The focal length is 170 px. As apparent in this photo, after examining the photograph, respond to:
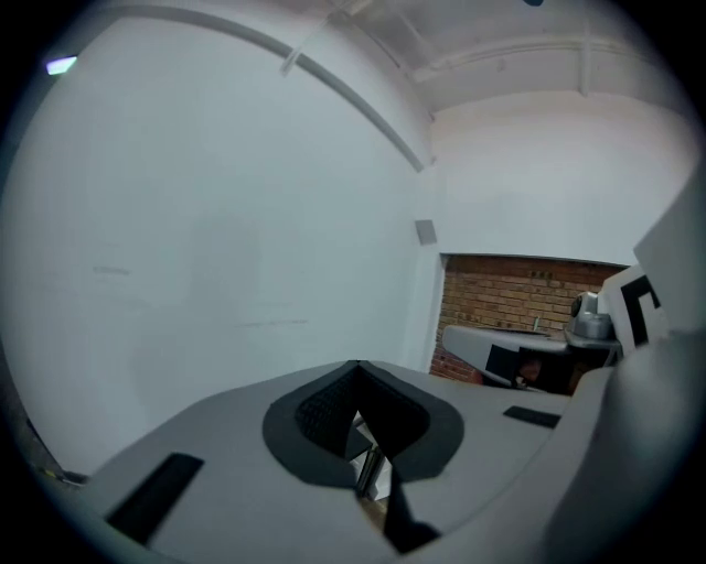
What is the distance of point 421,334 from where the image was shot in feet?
4.121

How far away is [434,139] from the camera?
4.143 feet

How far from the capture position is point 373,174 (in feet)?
2.834

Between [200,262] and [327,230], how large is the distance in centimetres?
48.7

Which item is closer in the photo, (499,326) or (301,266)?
(301,266)

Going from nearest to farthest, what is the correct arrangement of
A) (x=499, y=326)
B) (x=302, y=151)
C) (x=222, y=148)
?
(x=222, y=148), (x=302, y=151), (x=499, y=326)

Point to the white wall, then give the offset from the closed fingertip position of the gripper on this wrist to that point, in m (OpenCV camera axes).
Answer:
(220, 219), offset (-0.424, -0.241, 0.306)

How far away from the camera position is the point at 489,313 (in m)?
1.085

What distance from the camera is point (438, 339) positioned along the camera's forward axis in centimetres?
135.0

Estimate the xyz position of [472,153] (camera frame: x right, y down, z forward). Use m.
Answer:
(1.000, -1.078, 1.027)

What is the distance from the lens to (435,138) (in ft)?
4.113

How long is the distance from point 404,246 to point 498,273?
0.792 metres

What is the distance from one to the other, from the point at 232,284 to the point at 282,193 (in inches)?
14.52

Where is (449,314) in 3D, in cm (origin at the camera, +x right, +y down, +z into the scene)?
(82.2, 29.8, 131.4)

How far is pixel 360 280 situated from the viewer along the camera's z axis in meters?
0.868

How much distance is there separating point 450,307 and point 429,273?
0.371 m

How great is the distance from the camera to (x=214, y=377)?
16.69 inches

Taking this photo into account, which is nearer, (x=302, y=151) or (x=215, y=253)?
(x=215, y=253)
